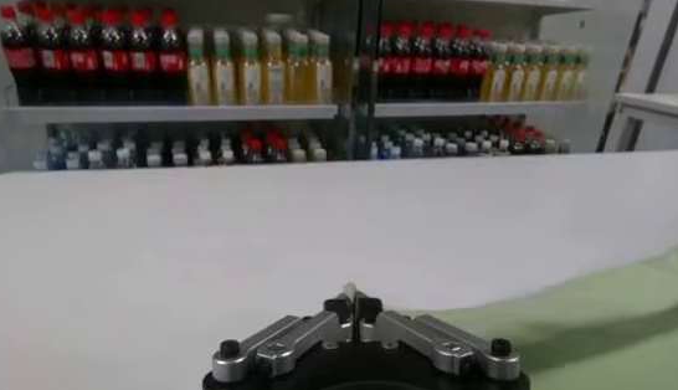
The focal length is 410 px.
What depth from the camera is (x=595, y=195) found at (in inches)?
21.25

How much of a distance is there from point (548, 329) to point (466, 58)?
4.106 feet

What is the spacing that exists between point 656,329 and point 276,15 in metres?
1.411

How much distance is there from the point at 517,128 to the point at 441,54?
19.94 inches

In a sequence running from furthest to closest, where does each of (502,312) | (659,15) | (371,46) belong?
(659,15) → (371,46) → (502,312)

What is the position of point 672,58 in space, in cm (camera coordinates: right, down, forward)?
(191.7, -78.0, 241.7)

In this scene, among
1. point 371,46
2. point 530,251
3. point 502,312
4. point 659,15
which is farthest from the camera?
point 659,15

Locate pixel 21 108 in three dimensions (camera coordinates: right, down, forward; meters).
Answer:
(-0.819, -0.222, 1.028)

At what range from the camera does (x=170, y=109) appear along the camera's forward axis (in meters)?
1.115

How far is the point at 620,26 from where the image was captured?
1.444 m

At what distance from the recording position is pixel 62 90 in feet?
3.484

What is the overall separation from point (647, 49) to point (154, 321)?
9.755 ft

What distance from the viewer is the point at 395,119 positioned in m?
1.619

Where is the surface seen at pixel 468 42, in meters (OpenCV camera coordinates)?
(0.425, -0.498, 1.367)

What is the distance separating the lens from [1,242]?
337mm

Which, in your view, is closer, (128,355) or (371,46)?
(128,355)

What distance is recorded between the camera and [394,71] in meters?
1.319

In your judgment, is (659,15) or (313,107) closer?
(313,107)

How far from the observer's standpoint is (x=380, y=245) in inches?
15.16

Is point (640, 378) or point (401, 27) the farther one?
point (401, 27)

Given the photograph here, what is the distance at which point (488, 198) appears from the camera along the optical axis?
1.662 ft

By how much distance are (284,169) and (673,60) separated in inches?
112.13

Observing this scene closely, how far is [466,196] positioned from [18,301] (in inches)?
17.59
